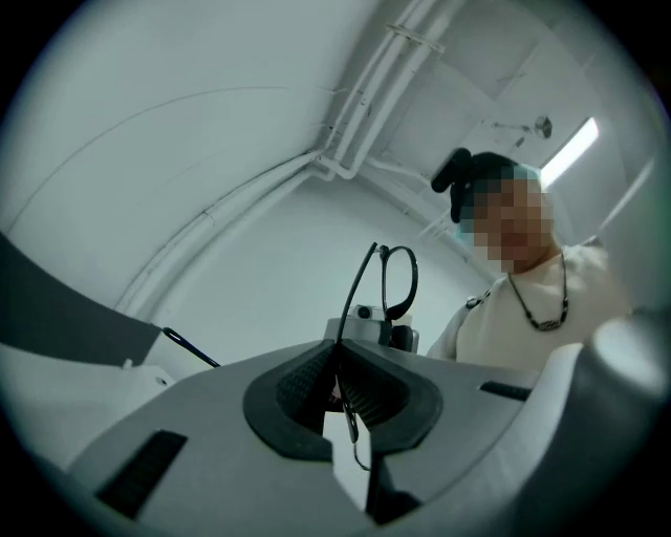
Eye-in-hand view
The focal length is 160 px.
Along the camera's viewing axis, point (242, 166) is 29.6in out.
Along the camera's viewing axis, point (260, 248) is 42.6in out.
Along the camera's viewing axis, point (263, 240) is 44.0in out.
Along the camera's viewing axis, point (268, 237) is 45.3in out.
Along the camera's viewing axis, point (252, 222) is 44.8in out.
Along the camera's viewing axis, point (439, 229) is 73.9in out.
